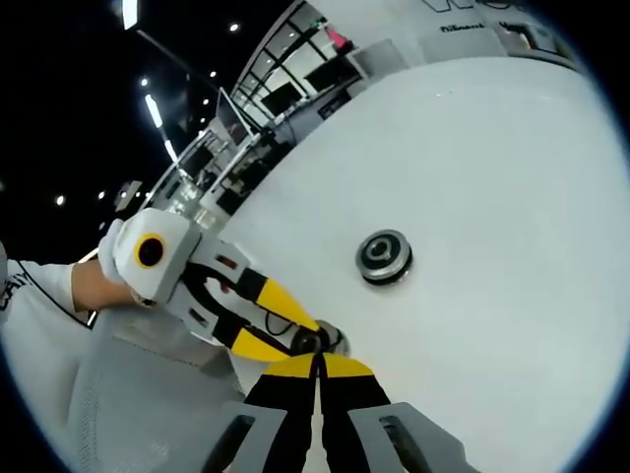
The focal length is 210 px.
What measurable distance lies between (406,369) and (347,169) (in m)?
0.274

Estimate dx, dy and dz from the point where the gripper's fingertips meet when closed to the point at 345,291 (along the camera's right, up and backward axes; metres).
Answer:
(0.019, 0.030, -0.043)

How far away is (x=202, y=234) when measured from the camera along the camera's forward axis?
0.167 m

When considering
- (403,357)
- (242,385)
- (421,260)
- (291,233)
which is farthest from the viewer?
(291,233)

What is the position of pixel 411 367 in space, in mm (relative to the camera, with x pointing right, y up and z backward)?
(56, -68, -101)

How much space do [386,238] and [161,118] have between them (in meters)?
4.359

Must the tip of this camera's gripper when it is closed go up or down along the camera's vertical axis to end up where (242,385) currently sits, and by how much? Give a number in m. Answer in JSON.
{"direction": "down", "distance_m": 0.073}

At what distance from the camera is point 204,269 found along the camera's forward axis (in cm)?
16.1

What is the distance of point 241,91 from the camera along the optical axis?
144.83 inches

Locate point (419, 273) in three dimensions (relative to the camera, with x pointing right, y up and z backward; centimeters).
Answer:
(7.3, -1.5, -13.5)

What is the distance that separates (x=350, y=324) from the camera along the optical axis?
14.6cm

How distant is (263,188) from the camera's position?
0.532 meters

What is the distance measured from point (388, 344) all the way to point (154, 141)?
5102mm

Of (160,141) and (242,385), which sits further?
(160,141)

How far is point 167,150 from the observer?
3.662 m

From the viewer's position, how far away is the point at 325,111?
1.775m

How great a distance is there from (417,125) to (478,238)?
239 millimetres

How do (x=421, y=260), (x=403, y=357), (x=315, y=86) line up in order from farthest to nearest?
1. (x=315, y=86)
2. (x=421, y=260)
3. (x=403, y=357)

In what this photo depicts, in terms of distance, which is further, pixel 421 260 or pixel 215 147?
pixel 215 147

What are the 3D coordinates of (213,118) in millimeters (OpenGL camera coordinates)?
(-2735, 3510, -4135)

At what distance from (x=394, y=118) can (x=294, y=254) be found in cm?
32.1

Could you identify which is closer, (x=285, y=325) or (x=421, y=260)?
(x=421, y=260)

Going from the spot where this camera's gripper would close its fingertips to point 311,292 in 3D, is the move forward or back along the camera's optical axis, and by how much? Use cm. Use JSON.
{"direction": "forward", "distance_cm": 6.6}

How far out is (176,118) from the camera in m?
0.674

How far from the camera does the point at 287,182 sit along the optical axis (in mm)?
426

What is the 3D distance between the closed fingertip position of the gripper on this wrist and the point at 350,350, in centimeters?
2.2

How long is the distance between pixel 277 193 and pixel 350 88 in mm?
2044
